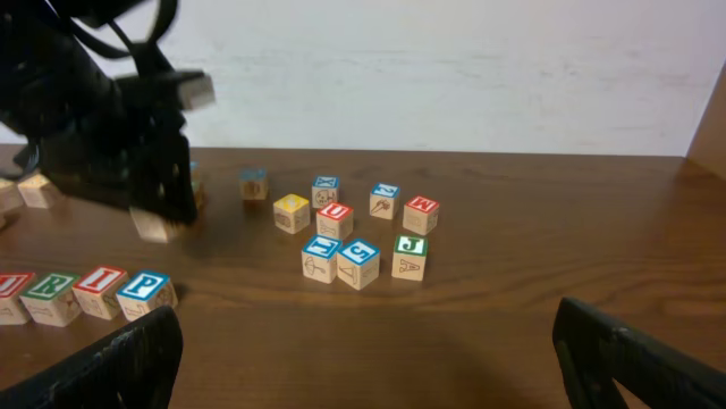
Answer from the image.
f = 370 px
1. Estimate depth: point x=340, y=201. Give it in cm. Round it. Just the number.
48
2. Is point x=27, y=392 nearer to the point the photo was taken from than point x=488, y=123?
yep
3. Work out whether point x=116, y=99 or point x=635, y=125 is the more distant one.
point x=635, y=125
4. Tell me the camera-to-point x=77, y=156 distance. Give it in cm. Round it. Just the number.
23
